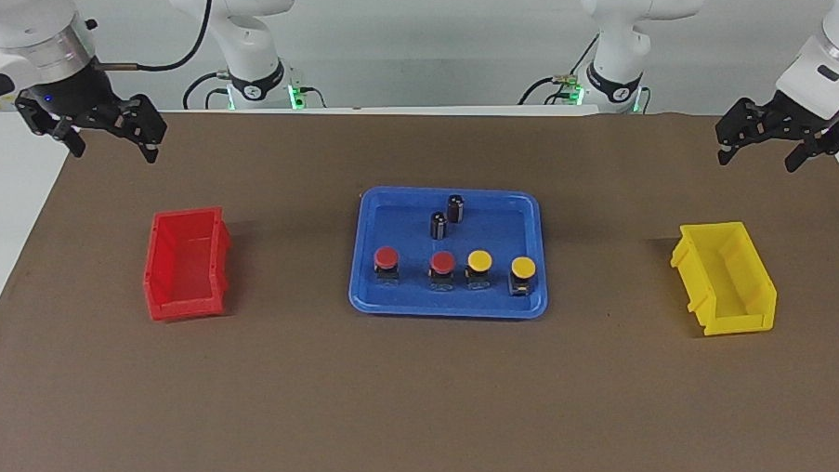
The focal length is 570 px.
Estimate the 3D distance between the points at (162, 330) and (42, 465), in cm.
23.9
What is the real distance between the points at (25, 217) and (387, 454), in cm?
80.7
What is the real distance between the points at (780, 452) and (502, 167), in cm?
66.5
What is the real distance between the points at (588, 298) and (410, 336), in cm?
31.6
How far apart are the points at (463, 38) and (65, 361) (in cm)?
142.0
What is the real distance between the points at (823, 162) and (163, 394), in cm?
132.5
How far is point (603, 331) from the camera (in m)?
0.953
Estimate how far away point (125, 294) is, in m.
0.972
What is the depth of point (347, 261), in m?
1.007
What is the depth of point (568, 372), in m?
0.912
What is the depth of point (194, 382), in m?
0.887
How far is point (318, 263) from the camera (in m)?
1.018
